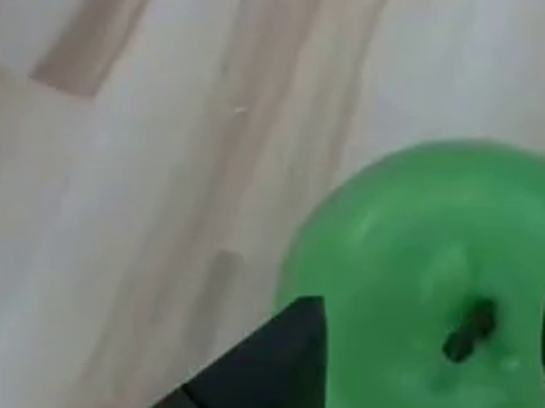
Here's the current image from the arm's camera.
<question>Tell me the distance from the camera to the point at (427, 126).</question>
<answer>Looks like 7.9 inches.</answer>
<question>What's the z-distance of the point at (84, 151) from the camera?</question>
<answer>It's roughly 8.1 inches from the lens.</answer>
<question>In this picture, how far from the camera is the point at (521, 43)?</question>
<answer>8.0 inches or so.</answer>
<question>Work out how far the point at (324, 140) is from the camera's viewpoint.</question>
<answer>I'd say 7.9 inches.</answer>
